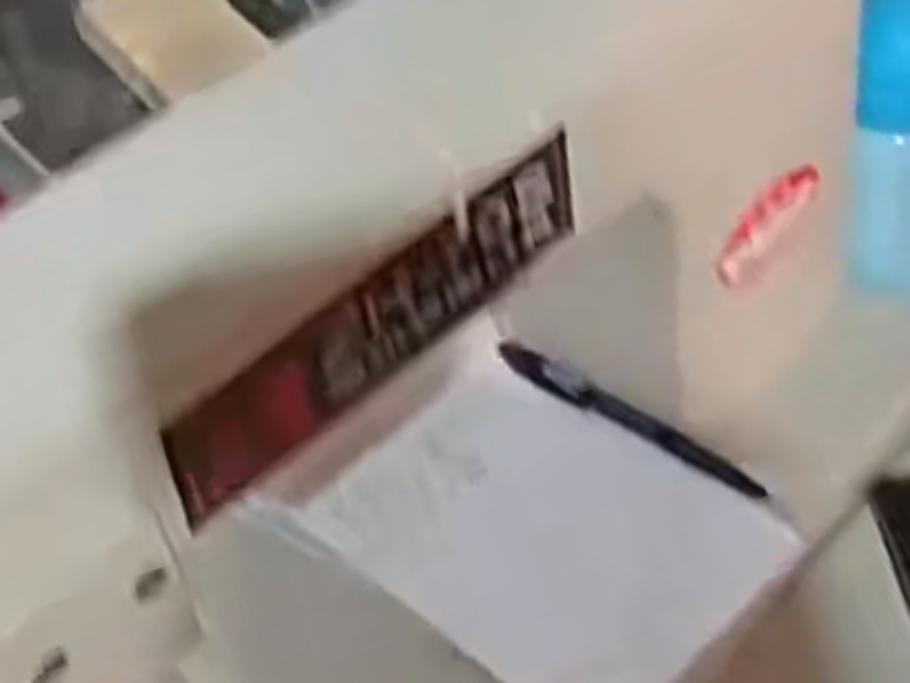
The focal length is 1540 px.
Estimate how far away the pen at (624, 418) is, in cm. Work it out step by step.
Opposite edges: (498, 349), (766, 488)
Actual size across the line of sight ≈ 13.0 cm
Size in the image = √((766 − 498)² + (488 − 349)²) = 302 px
Distance from the camera = focal length × actual size ÷ size in the image = 1540 × 13.0 ÷ 302 = 66.3 cm
